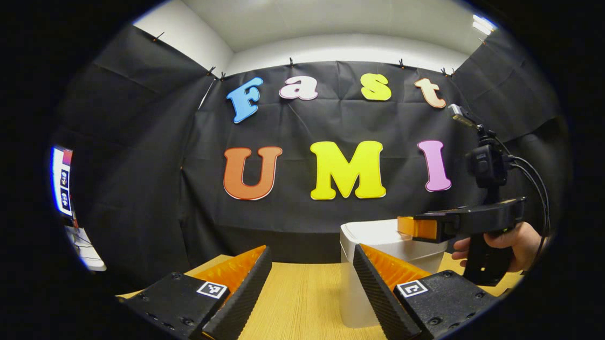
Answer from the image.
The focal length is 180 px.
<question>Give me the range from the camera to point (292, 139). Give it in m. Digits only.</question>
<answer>0.828</answer>
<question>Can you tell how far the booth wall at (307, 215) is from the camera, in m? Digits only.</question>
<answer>0.715</answer>
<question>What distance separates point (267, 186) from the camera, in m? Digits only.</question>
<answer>0.769</answer>
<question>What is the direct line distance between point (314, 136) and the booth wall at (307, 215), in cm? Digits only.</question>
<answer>42.1</answer>
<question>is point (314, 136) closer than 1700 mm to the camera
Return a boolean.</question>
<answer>true</answer>
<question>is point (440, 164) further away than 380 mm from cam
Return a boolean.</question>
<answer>true</answer>
